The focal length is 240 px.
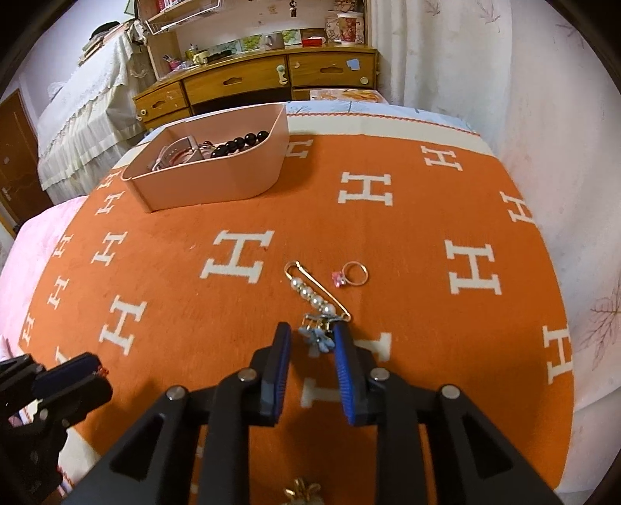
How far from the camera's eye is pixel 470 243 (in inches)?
6.13

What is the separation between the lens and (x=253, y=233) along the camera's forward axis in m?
0.176

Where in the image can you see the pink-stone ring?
[351,275]

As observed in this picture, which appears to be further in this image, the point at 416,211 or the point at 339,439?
the point at 416,211

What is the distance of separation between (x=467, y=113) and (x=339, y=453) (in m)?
0.528

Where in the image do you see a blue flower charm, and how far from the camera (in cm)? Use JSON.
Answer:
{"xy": [316, 340], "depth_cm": 12.7}

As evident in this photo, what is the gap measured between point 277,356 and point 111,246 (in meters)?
0.237

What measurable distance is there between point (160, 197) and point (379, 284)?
21.5 centimetres

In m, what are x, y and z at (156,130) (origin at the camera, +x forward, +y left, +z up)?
(0.394, 0.359, 0.316)

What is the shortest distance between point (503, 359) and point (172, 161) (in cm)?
37.3

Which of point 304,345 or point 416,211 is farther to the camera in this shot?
point 416,211

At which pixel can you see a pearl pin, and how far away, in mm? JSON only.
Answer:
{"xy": [316, 291], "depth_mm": 145}

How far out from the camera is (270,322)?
13.7 centimetres

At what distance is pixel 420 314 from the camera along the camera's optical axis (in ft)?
0.430

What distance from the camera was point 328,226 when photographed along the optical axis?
174mm

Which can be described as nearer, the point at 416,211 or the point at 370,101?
the point at 416,211

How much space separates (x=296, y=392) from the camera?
11.4 centimetres

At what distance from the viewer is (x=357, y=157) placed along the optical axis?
0.736ft

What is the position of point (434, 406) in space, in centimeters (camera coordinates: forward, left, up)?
(6.4, -4.3, -4.9)

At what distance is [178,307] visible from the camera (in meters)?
0.147
